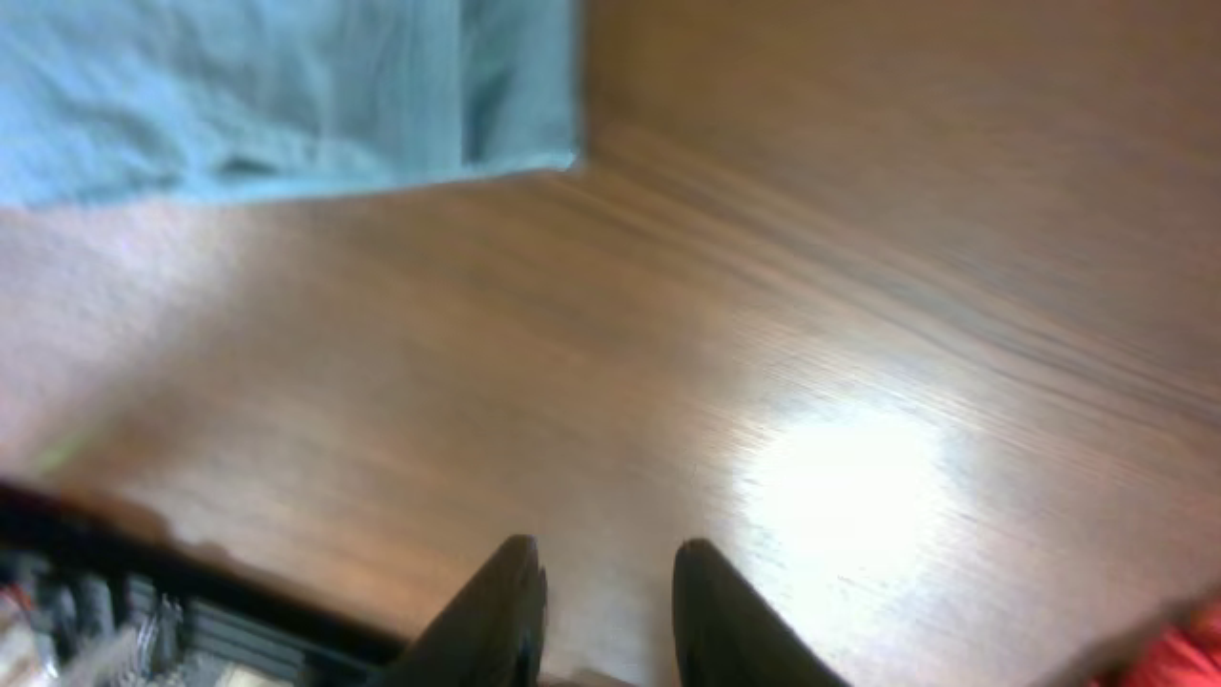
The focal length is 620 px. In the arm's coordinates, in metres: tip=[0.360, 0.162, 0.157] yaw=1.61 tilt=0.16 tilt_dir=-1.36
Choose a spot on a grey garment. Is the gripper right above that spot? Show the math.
Grey garment: pixel (187, 98)
Spot straight below the gripper: (676, 244)
Offset right in the image ≈ -0.202 m
Offset up in the image ≈ 0.052 m
Image right, in the arm's axes = (cos(yaw), sin(yaw)) = (cos(1.61), sin(1.61)) = (-0.039, 0.999)
Image up, in the arm's axes = (-sin(yaw), cos(yaw)) = (-0.999, -0.039)
Move = offset right × image right + offset up × image up = -0.202 × (-0.039, 0.999) + 0.052 × (-0.999, -0.039) = (-0.044, -0.204) m
Target = tip + move = (0.360, 0.162) + (-0.044, -0.204) = (0.316, -0.042) m
Distance to move = √((-0.044)² + (-0.204)²) = 0.209 m
Lined up (within 0.02 m)? 0.209 ≥ 0.02, so no
